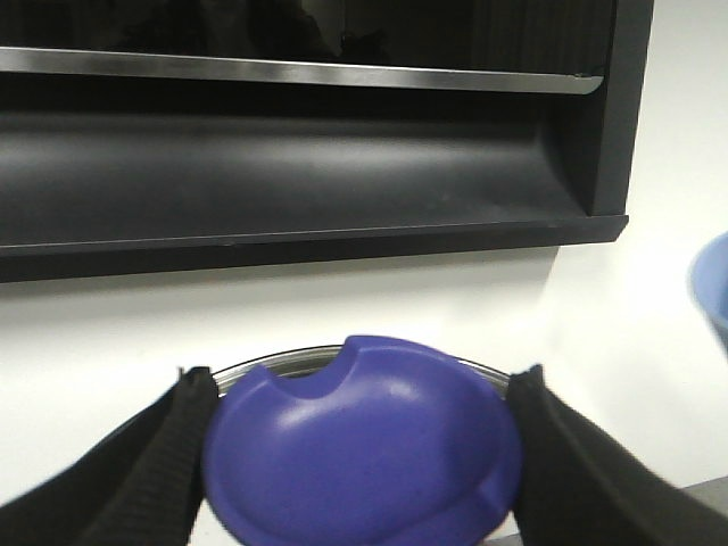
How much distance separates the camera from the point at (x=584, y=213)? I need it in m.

0.468m.

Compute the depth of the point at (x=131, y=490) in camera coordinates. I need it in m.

0.065m.

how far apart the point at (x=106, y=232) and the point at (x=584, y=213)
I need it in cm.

36.2cm.

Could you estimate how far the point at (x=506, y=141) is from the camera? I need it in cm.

47.6cm.

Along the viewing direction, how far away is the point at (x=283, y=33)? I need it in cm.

38.2cm.

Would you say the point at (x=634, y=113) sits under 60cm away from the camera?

Yes.

